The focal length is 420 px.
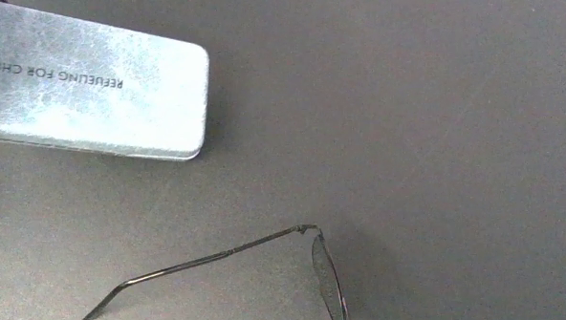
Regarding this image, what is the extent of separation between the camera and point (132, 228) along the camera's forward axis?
25.4cm

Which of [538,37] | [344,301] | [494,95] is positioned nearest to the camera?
[344,301]

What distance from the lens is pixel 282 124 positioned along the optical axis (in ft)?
0.93

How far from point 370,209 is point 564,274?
0.13 m

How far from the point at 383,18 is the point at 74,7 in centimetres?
23.1

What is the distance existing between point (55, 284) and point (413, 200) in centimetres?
22.6

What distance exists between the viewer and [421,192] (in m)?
0.27

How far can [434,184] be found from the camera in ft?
0.90

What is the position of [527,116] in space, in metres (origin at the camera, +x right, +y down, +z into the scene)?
(0.175, -0.031, 0.295)

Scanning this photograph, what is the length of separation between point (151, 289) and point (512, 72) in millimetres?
295

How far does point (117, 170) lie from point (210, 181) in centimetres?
6.1

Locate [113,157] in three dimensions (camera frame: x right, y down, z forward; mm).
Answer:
(-110, -2, 271)

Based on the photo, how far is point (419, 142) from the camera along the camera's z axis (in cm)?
28.4

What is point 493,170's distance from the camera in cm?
27.8

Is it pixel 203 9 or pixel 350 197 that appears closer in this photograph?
pixel 350 197

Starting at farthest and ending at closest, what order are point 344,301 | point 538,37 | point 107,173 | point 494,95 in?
point 538,37, point 494,95, point 107,173, point 344,301

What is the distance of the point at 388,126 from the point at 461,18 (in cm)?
11.4

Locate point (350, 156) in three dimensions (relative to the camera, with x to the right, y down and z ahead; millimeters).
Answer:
(45, -2, 278)

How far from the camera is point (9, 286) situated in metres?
0.24

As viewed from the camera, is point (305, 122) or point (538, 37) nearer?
point (305, 122)

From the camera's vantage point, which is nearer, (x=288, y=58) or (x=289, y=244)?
(x=289, y=244)

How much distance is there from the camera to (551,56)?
1.034ft

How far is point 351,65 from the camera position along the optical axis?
0.30 meters
